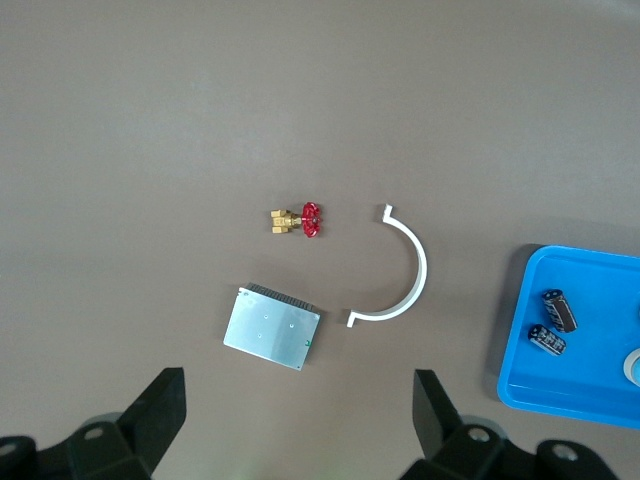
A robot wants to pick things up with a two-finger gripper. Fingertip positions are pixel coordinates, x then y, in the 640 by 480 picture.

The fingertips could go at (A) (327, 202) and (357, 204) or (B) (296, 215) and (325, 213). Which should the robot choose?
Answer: B

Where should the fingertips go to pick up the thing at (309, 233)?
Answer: [[296, 218], [325, 218]]

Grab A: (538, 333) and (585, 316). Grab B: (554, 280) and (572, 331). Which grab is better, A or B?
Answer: B

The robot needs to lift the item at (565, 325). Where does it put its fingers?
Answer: [[540, 315], [571, 302]]

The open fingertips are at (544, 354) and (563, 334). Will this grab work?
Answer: Yes

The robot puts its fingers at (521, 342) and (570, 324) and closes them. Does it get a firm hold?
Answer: No

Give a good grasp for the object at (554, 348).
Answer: [[538, 359], [542, 310]]

